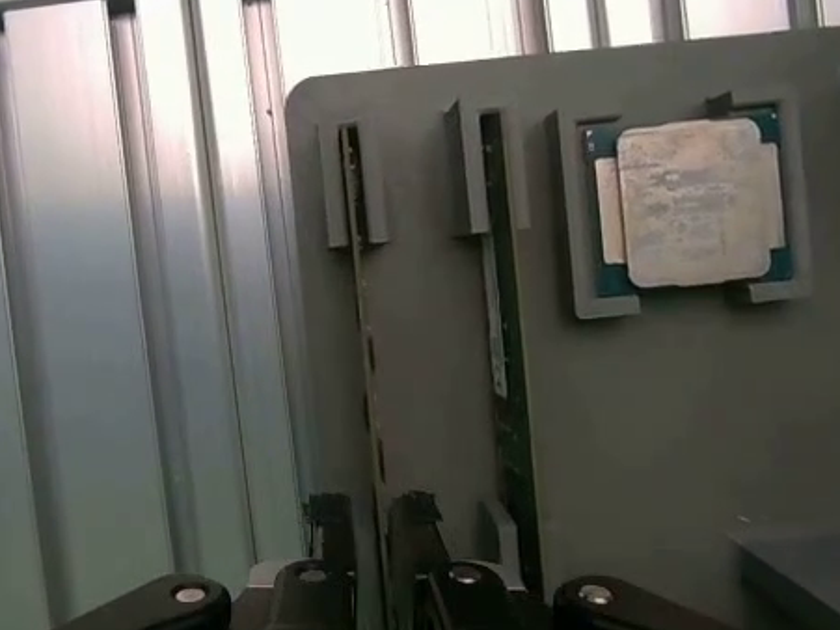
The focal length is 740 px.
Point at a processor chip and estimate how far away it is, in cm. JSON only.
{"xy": [688, 204], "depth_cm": 19.4}
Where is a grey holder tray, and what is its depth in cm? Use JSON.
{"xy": [660, 427], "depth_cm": 20.9}
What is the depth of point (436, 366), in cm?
20.9
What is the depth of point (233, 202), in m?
0.219
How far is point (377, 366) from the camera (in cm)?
21.0
